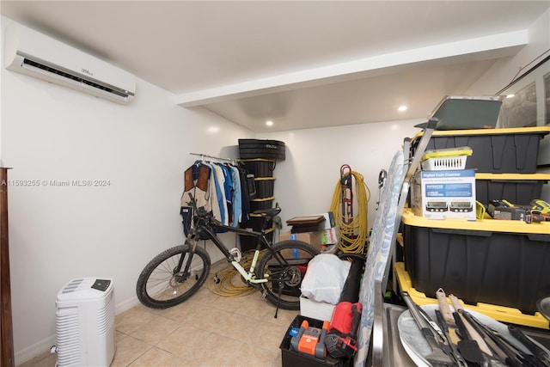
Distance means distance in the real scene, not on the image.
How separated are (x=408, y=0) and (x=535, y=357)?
5.36 ft

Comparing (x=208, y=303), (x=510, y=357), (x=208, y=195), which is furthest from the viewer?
(x=208, y=195)

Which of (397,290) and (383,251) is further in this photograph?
(397,290)

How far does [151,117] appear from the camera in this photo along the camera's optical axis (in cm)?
222

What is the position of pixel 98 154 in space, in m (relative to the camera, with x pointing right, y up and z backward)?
(-1.53, 0.25, -1.79)

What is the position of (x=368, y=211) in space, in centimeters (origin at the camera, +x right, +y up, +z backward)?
(160, -49, -355)

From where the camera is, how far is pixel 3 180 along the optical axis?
1124 mm

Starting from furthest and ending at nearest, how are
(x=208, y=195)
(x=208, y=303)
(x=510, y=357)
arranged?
(x=208, y=195) > (x=208, y=303) > (x=510, y=357)

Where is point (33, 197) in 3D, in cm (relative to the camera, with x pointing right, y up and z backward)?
(-169, -10, -145)

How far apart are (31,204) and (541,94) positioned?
3278 mm

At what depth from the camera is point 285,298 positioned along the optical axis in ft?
6.78

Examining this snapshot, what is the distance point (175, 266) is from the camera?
2152mm

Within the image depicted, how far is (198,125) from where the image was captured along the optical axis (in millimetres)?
2836

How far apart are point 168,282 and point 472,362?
7.97 feet

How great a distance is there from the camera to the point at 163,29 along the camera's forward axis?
1404mm

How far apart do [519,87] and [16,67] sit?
10.7 ft

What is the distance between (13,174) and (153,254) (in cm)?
126

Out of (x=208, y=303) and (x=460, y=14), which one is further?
(x=208, y=303)

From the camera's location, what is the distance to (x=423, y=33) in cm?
143

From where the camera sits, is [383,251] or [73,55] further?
[73,55]

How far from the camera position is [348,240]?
2.90m

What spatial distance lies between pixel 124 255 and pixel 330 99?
281 cm

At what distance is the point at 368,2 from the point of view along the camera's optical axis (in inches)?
47.0
